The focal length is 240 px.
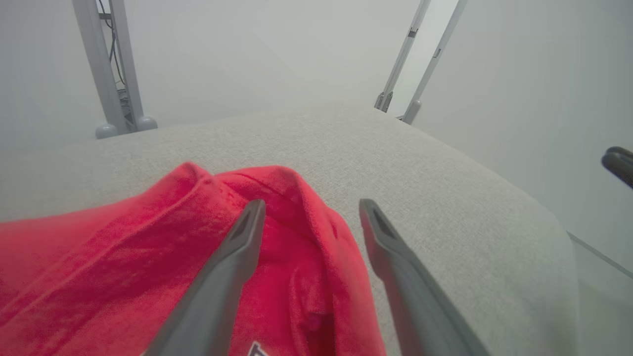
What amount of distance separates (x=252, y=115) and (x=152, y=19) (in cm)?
29.1

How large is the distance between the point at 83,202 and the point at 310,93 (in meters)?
0.74

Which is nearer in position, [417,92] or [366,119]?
[366,119]

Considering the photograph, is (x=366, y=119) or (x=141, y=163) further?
(x=366, y=119)

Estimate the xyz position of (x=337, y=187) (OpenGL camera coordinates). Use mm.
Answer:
(22, 1, -264)

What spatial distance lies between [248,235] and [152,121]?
584mm

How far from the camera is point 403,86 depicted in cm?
114.0

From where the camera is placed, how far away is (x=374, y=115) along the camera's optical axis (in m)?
0.49

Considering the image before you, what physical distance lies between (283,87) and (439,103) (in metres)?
0.68

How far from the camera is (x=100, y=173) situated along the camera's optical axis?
20.5 cm

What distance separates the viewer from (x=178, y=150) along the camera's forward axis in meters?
0.26

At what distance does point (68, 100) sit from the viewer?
0.41 meters

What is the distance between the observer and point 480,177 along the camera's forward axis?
0.39 metres

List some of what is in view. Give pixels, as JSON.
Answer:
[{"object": "red garment", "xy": [123, 267]}]

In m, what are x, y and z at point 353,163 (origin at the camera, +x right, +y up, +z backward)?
(0.048, 0.033, -0.314)

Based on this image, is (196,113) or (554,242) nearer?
(554,242)

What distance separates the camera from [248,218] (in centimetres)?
9.3

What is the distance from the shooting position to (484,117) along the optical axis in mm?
889
